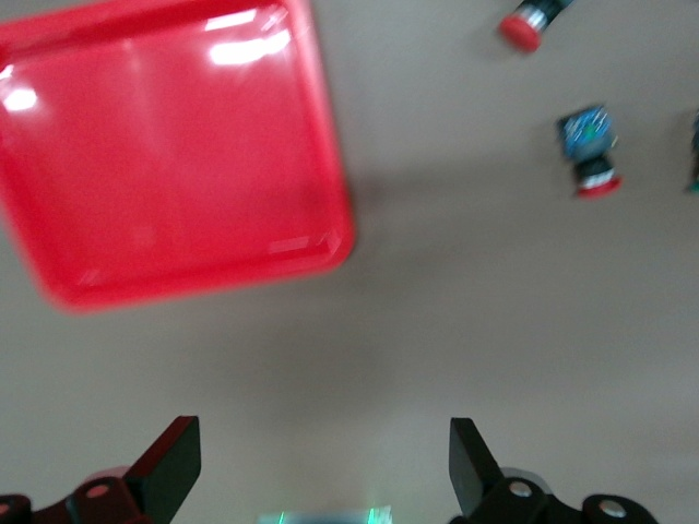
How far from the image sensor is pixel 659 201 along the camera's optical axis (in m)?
0.43

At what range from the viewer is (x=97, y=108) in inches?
15.63

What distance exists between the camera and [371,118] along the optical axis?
0.40m

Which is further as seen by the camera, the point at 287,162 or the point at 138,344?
the point at 138,344

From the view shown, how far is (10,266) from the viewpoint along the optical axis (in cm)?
47.2

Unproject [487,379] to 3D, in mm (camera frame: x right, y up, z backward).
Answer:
(164, -137, -514)

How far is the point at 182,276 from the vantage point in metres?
0.46

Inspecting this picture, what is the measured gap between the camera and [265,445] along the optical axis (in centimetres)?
56.5

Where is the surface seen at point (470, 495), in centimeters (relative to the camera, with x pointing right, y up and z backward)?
(3.4, -6.7, -12.3)

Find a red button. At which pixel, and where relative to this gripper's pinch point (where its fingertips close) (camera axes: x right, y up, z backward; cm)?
(590, 153), offset (22.7, 16.6, -21.8)

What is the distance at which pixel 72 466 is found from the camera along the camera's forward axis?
1.941 feet

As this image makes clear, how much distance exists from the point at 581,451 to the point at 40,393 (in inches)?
27.96

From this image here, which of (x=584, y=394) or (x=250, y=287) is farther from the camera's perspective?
(x=584, y=394)

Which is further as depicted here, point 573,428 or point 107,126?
point 573,428

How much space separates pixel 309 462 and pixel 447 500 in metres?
0.21

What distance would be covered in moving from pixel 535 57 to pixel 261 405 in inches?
19.23

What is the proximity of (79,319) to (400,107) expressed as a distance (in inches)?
17.19

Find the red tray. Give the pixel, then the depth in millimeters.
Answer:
[164, 153], 413 millimeters

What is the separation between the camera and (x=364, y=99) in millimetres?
393
